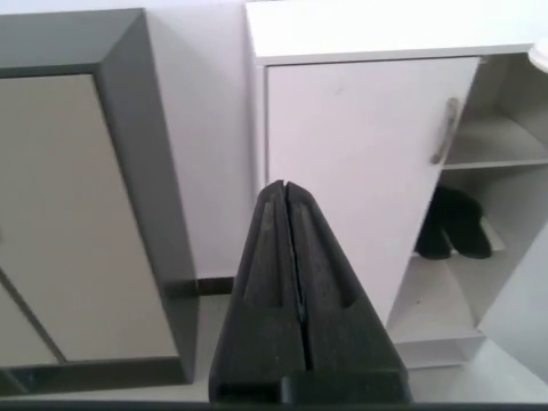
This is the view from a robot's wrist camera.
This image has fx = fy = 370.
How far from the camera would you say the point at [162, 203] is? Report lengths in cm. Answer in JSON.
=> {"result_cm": 67.0}
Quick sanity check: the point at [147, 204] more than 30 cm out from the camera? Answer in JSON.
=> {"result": true}
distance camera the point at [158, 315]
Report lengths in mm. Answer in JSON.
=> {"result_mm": 695}
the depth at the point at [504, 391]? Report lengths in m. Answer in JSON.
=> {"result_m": 0.944}
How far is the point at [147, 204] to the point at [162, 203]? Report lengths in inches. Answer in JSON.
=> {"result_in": 4.2}
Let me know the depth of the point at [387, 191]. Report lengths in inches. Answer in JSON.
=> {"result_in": 21.8}
